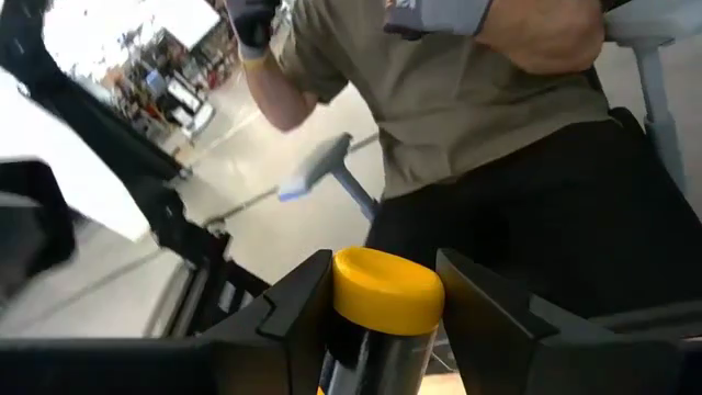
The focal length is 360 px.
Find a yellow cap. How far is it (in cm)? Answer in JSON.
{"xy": [388, 291], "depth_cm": 8.6}
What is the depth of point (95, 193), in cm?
358.5
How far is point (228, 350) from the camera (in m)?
0.04
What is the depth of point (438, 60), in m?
0.54
